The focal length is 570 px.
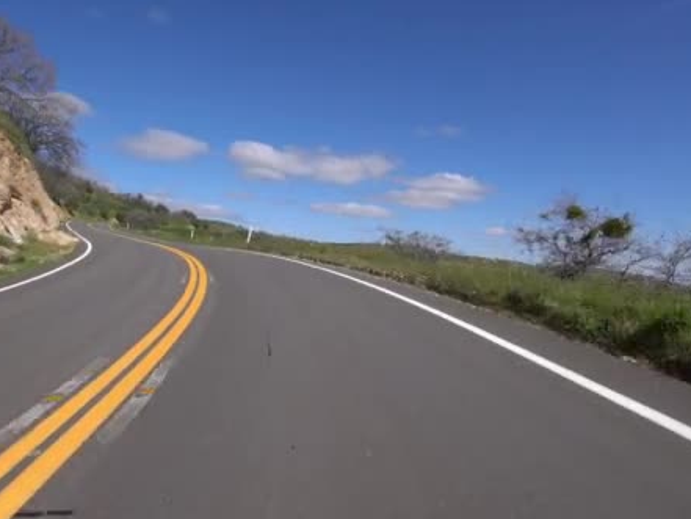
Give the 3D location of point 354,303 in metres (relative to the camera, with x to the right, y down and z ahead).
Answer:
(0.16, 0.77, 10.04)

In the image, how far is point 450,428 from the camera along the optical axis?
3928 millimetres

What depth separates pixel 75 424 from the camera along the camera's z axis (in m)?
3.85

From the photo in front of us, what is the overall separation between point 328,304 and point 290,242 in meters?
21.9

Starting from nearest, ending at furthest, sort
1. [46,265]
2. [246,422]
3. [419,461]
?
1. [419,461]
2. [246,422]
3. [46,265]

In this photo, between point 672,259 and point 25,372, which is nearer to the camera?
point 25,372

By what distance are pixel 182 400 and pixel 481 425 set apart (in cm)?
225

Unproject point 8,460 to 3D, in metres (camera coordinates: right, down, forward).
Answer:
(-1.95, 1.16, 3.28)

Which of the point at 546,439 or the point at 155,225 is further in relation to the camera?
the point at 155,225

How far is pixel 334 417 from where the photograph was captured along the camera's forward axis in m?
4.13

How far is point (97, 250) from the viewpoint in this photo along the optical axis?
2265 cm

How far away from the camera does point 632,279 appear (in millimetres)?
10998

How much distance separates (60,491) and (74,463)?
336 millimetres

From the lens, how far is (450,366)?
5651mm

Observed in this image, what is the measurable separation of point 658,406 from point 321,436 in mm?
2729

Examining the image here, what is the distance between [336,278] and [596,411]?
35.0 ft

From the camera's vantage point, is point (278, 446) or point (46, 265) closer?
point (278, 446)

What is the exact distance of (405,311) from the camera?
926cm

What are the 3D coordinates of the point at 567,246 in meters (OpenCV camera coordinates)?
(6.23, -0.35, 16.13)

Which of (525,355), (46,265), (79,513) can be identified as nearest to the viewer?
(79,513)

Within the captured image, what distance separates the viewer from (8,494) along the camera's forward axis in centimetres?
289

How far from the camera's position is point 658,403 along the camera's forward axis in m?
4.63

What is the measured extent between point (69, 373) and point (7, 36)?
41.4m
